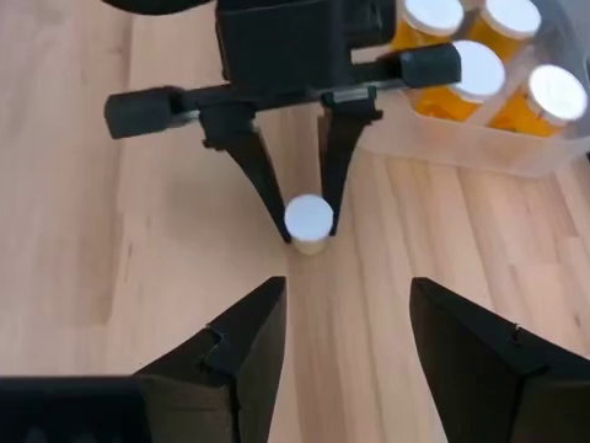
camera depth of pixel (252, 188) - 0.280 meters
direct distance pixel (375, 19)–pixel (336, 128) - 0.056 meters
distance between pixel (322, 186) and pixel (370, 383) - 0.122 meters
